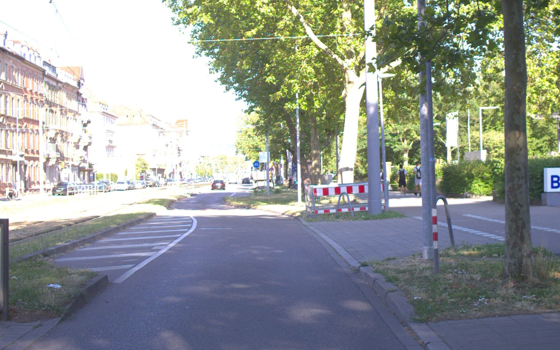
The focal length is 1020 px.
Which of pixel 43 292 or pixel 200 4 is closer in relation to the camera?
pixel 43 292

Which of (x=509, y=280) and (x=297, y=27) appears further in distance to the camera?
(x=297, y=27)

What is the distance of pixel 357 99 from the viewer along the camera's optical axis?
132 ft

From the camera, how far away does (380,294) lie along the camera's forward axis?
11816 millimetres

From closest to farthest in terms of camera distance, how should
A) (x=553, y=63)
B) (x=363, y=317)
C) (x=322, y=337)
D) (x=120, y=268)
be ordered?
(x=322, y=337)
(x=363, y=317)
(x=120, y=268)
(x=553, y=63)

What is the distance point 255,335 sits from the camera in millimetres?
9111

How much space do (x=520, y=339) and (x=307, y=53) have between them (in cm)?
3659

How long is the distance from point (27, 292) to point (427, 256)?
7626 millimetres

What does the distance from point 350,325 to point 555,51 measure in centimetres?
3615

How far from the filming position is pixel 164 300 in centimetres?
1125

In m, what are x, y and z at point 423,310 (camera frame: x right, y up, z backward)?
(1.39, -1.31, -9.91)

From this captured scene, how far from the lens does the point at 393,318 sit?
33.3ft

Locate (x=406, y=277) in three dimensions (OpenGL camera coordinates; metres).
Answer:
(1.58, -1.27, -12.82)

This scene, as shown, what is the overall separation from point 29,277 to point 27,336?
3.59 meters

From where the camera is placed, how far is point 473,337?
340 inches

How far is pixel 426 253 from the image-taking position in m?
17.3

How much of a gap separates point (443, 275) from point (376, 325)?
2.98 metres

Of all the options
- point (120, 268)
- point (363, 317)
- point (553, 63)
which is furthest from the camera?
point (553, 63)

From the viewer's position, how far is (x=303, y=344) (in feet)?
28.3

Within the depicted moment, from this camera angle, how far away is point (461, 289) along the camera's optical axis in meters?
11.2

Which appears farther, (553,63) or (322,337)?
(553,63)

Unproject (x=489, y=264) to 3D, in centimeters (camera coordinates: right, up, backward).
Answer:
(283, -120, -1383)

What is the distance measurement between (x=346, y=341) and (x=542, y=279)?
3.63 meters
